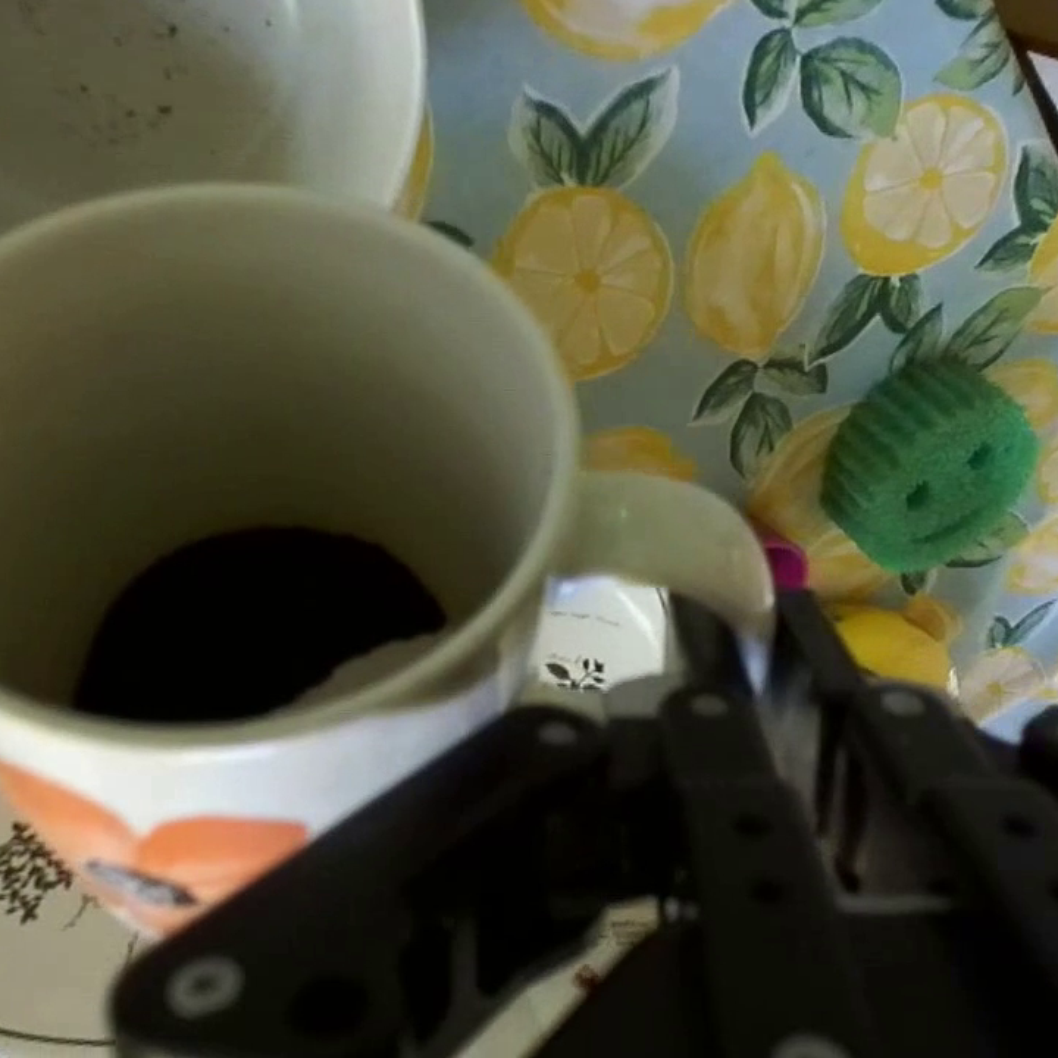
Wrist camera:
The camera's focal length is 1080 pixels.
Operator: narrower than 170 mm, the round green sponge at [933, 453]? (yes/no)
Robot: Yes.
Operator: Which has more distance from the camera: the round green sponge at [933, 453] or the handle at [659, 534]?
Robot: The round green sponge.
